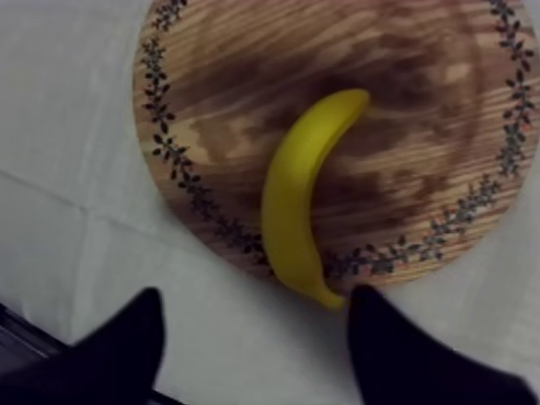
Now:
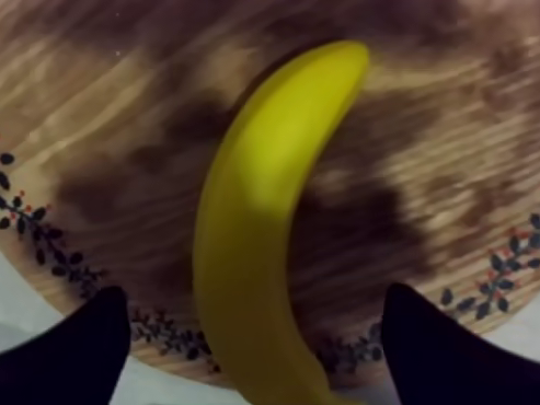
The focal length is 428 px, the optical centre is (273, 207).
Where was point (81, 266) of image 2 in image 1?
[197, 184]
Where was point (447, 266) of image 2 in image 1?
[403, 221]
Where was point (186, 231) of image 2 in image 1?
[263, 175]
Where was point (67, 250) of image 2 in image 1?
[192, 173]
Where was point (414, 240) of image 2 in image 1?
[386, 202]
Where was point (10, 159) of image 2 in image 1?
[172, 117]
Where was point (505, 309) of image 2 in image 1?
[439, 258]
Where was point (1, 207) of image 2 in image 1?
[158, 142]
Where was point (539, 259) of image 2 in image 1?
[463, 229]
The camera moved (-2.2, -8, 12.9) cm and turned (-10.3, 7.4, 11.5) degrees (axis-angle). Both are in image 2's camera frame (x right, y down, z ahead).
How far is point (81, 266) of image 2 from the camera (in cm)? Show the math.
Same point in image 1: (197, 184)
Lens distortion: too large to triangulate
Depth by eye: about 16.3 cm
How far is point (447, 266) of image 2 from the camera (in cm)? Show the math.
Same point in image 1: (403, 221)
Lens distortion: too large to triangulate
Depth by eye: about 15.9 cm
